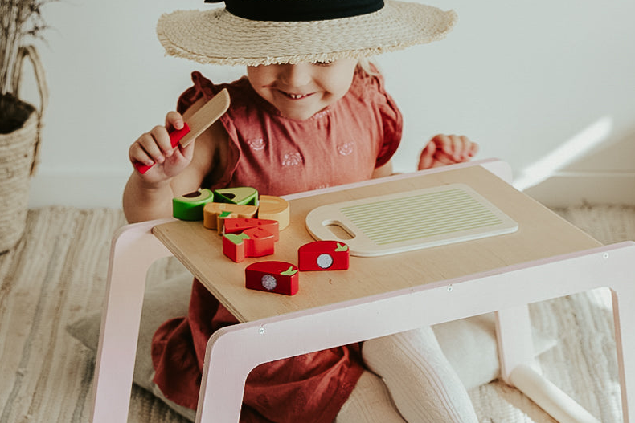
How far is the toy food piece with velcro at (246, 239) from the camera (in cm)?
109.1
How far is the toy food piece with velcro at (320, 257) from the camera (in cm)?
106.5
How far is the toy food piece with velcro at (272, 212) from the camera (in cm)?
116.2
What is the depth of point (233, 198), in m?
1.184
